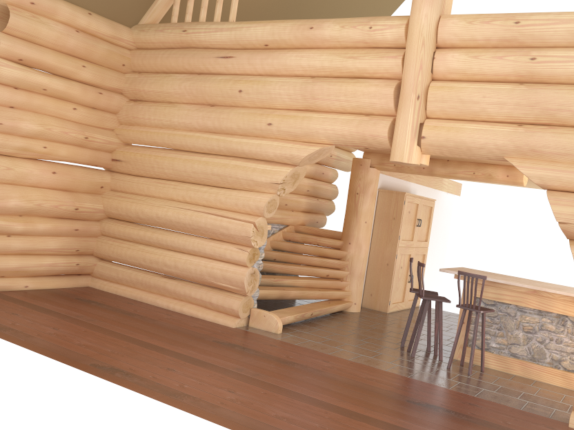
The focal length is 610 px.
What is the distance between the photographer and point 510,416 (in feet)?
21.0

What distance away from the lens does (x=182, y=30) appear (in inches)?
383

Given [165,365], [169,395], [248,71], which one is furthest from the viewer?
[248,71]

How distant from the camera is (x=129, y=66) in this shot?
10.3m

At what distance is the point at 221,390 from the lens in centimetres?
600

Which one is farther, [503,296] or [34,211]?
[34,211]

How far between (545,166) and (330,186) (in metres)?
6.60

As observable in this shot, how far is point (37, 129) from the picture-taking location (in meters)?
9.13

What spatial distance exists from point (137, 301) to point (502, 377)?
18.1 feet

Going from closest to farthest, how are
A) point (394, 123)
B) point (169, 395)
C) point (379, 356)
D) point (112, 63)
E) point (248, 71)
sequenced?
point (169, 395) < point (394, 123) < point (379, 356) < point (248, 71) < point (112, 63)

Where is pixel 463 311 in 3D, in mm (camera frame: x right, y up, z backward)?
(2385, -1297, -8178)

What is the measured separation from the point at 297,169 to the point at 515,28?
339cm

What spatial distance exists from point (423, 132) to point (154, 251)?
471 centimetres

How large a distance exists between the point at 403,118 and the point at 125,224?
16.6 ft

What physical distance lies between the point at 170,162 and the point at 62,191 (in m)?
1.76

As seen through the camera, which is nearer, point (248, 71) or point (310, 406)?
point (310, 406)

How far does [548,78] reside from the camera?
6.84m

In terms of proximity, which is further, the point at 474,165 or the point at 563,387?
the point at 474,165

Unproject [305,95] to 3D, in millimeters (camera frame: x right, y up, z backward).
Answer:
(254, 1652, -8422)

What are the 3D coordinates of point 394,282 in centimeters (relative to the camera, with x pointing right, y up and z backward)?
(214, -135, -1207)

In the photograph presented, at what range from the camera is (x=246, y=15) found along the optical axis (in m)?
11.7

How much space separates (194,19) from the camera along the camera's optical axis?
434 inches

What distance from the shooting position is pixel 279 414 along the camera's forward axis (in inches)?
218
